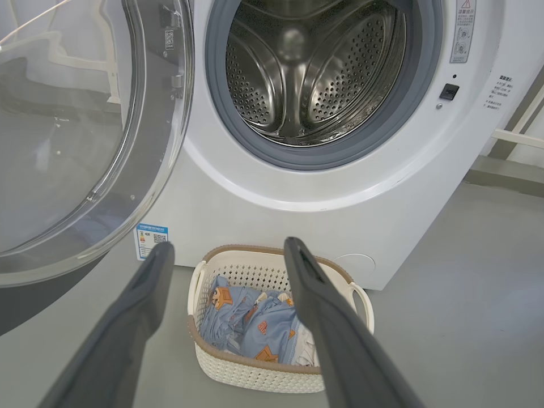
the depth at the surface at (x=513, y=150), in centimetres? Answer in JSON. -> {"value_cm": 139.5}
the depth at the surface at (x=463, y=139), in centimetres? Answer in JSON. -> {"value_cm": 45.0}
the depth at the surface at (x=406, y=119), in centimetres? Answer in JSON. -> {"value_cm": 44.6}
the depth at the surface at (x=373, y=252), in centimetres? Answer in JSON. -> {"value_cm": 58.8}
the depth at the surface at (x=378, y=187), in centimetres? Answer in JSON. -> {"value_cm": 50.7}
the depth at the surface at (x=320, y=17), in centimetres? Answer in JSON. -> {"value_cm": 56.5}
